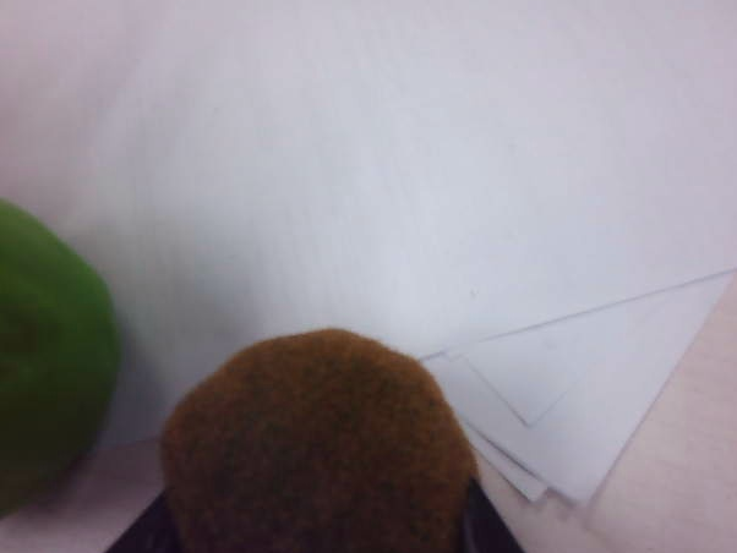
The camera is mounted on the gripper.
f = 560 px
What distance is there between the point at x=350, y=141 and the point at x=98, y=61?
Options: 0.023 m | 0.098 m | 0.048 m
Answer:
0.098 m
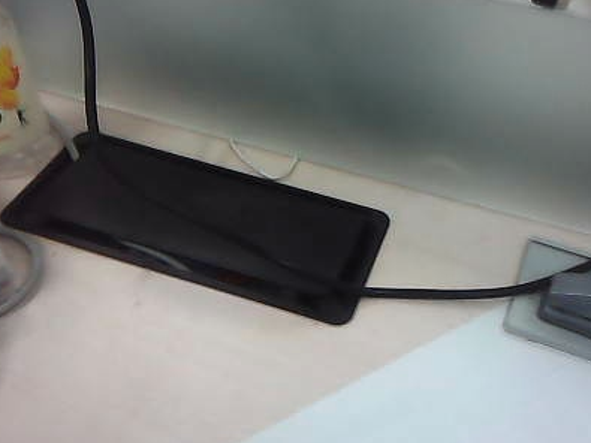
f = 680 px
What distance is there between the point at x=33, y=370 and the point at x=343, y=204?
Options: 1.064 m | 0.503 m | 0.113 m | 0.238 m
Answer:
0.238 m
